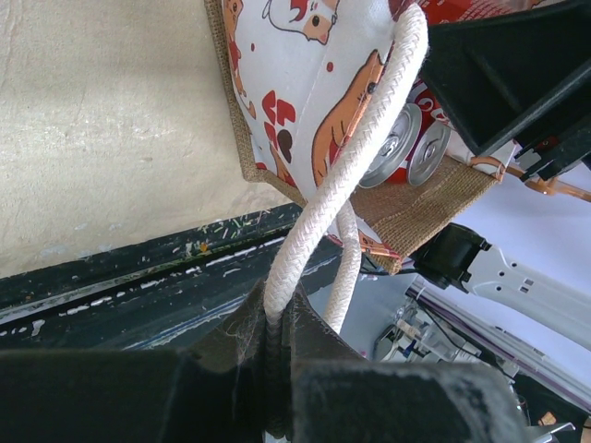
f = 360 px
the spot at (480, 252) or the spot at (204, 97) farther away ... spot at (480, 252)
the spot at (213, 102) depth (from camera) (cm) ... 24.5
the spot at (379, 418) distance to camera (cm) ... 2.9
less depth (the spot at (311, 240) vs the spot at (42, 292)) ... spot at (311, 240)
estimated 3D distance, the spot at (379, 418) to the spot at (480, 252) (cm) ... 48.7
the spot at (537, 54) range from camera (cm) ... 14.8
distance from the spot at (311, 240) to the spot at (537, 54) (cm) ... 13.2
